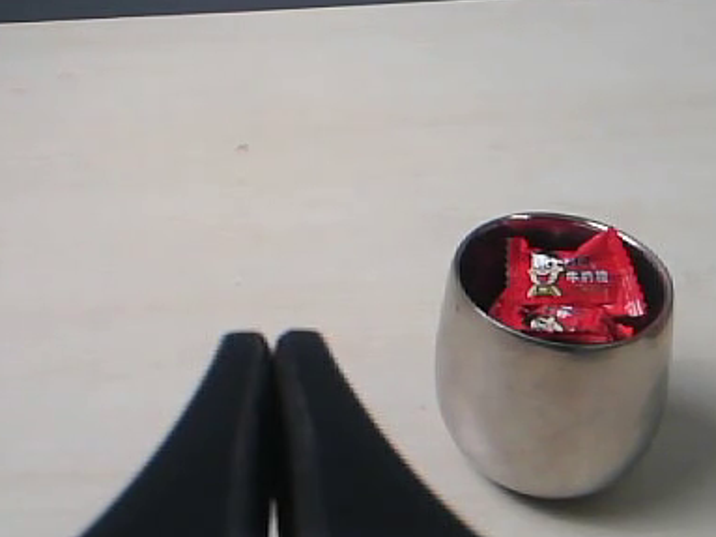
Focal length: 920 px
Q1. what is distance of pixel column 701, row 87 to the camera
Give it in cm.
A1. 60.6 cm

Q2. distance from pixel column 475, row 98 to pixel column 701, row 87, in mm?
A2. 143 mm

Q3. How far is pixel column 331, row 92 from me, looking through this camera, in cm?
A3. 59.9 cm

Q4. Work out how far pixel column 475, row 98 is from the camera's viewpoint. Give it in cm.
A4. 59.2 cm

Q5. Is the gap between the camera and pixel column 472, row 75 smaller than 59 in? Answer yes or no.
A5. yes

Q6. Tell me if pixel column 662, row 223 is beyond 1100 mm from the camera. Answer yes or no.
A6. no

